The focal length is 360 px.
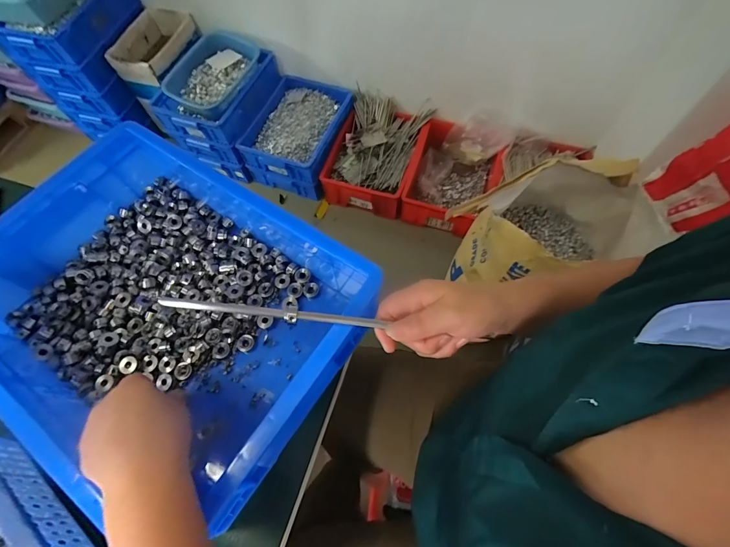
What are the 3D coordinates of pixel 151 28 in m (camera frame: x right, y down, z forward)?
(-0.915, -1.054, 1.555)

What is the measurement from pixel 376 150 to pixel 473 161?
0.384 meters

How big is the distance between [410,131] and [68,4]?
1314 mm

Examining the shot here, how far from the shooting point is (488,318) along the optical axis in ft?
1.033

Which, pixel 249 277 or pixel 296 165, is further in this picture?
pixel 296 165

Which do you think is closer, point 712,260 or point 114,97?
point 712,260

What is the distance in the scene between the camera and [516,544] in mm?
194

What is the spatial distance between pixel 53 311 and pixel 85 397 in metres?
0.127

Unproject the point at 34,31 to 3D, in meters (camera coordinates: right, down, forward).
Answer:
(-1.140, -0.836, 1.250)

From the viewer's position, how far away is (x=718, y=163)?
2.400 ft

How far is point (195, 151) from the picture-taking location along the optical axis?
149.6cm

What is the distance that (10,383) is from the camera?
343 mm

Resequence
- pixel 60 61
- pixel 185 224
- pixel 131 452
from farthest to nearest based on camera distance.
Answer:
pixel 60 61
pixel 185 224
pixel 131 452

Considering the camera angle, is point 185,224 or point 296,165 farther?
point 296,165

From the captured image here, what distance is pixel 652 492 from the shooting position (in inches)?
6.64

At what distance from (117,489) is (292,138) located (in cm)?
135.6

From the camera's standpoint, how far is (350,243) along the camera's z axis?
55.79 inches

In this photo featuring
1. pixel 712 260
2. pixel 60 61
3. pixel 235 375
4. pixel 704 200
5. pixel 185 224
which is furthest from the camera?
pixel 60 61

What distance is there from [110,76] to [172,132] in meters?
0.320

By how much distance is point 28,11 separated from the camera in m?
1.199

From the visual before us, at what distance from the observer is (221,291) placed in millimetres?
454

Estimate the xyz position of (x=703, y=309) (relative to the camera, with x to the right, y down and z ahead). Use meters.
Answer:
(0.166, 0.018, 0.177)

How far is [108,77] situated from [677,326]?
188.7cm
